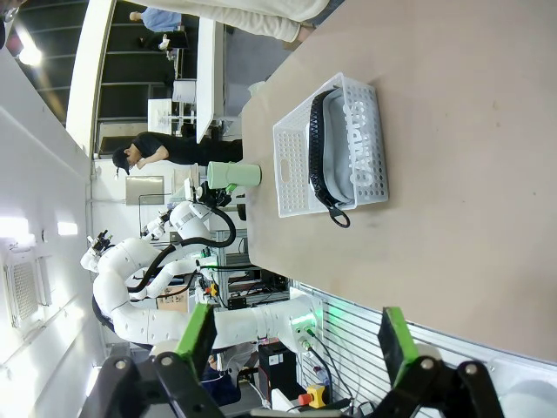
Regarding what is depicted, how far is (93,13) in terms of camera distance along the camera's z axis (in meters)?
3.470

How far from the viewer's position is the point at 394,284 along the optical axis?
0.546 meters

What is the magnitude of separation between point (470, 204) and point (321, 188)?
221 mm

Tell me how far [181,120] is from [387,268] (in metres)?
3.211

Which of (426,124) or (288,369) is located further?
(288,369)

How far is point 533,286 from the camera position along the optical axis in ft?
0.890

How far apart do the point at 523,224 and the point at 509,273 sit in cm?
6.5

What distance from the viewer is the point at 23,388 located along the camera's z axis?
1.731 m

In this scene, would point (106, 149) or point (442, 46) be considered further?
point (106, 149)

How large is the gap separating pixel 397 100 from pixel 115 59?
185.29 inches

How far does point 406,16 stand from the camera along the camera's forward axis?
392mm

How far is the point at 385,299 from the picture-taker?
57.1 cm

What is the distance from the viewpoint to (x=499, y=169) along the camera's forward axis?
305 mm

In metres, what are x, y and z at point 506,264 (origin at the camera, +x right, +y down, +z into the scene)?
(0.282, 0.055, 0.311)

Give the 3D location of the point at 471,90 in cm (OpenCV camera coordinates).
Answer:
(24.6, -16.1, 32.0)

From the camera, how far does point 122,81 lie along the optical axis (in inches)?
154.57

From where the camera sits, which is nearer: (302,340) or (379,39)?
(379,39)
